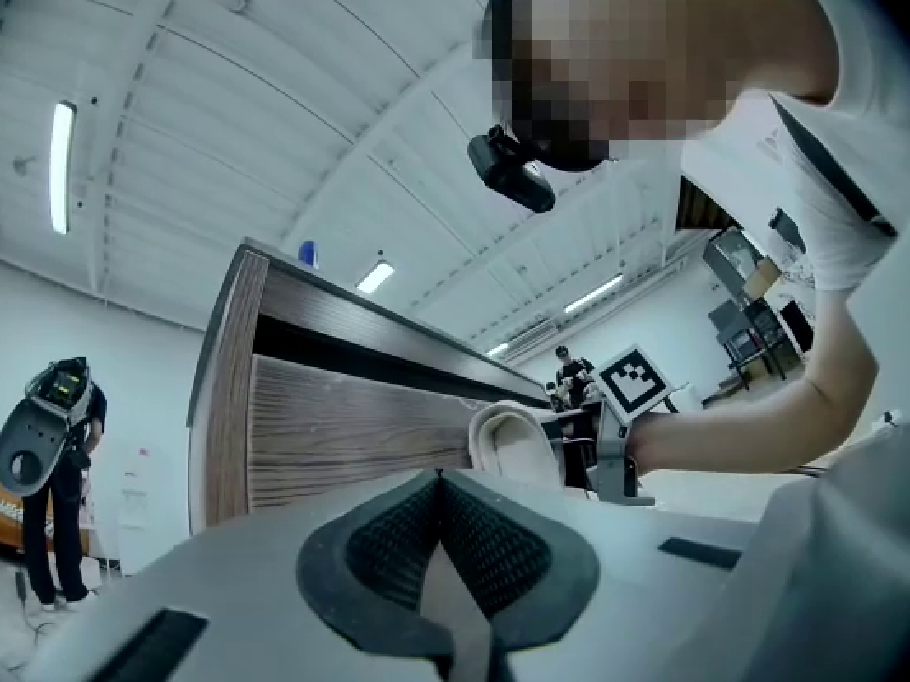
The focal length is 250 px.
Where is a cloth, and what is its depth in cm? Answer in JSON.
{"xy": [510, 442], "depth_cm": 25.0}
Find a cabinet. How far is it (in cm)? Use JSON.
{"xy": [338, 434], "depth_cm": 15.2}
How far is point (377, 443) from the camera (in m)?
0.172
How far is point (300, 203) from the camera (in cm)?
197.1
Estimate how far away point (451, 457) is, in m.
0.230
